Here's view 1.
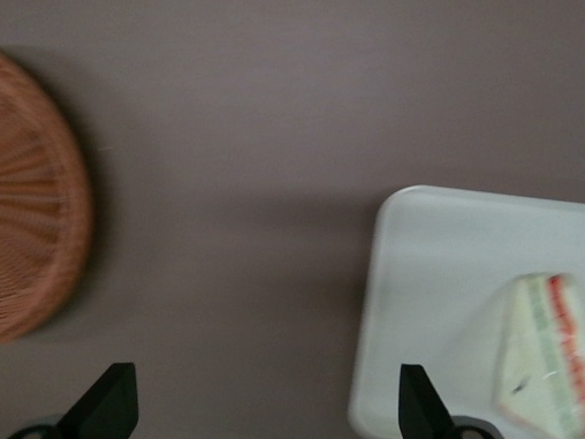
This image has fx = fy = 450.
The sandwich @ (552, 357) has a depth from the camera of 40.8 centimetres.
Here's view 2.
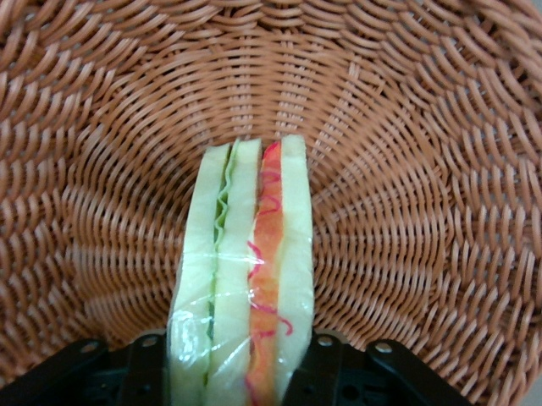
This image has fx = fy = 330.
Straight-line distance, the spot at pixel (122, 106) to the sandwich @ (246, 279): 10.9 centimetres.
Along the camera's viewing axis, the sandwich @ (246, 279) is 11.7 centimetres out.
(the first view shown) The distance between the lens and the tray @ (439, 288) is 42.3 centimetres.
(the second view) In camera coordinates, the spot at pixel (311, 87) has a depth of 17.0 centimetres.
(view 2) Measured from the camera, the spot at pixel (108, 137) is 16.6 centimetres away.
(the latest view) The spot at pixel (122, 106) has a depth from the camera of 16.2 centimetres.
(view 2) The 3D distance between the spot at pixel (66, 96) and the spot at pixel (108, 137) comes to 2.5 centimetres.
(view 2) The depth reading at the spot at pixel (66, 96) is 15.0 centimetres.
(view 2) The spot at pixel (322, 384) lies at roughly 8.7 centimetres from the camera.
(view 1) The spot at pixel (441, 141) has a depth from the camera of 39.9 centimetres.
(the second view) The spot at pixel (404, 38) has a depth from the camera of 15.0 centimetres.
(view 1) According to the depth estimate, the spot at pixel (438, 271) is 42.0 centimetres from the camera.
